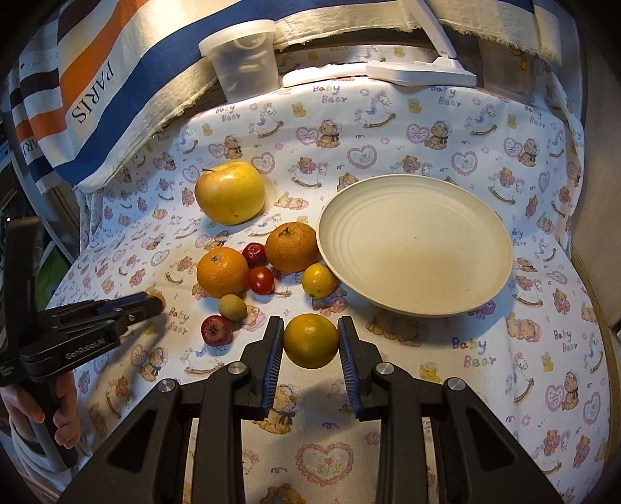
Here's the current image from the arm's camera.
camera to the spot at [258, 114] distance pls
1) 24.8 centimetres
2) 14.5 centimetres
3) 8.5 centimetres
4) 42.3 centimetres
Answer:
1)
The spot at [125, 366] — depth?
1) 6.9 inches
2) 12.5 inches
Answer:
1)
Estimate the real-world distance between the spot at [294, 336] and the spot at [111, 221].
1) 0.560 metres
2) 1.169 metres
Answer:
1)
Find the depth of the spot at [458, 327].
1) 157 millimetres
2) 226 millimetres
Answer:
1)
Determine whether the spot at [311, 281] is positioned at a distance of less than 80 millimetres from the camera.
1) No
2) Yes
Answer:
1)
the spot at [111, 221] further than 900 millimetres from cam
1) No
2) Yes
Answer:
1)
